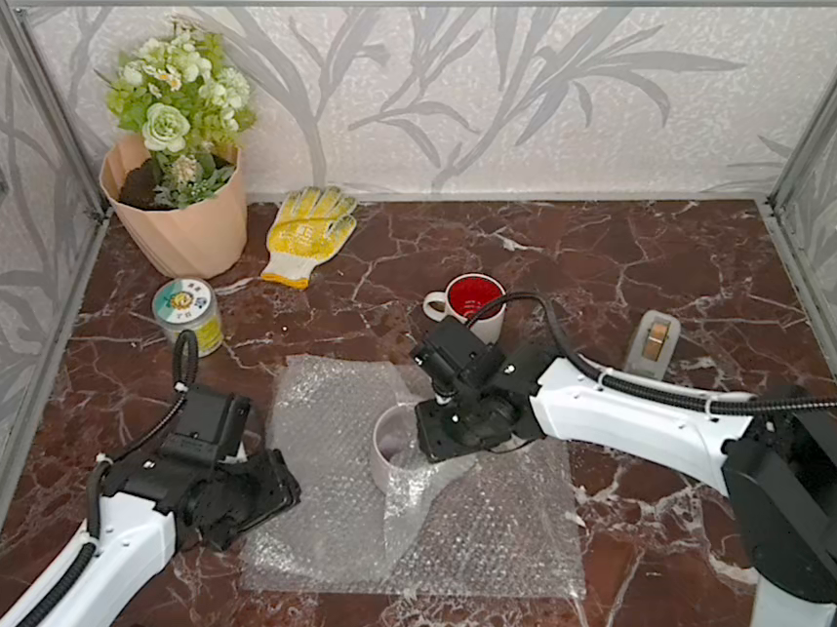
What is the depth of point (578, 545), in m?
0.863
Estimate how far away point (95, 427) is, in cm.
96.5
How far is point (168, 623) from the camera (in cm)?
81.4
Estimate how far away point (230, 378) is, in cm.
104.0
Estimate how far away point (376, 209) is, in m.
1.225
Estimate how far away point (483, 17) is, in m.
1.020
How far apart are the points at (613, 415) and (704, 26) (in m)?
0.705
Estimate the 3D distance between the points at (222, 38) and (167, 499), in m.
0.689
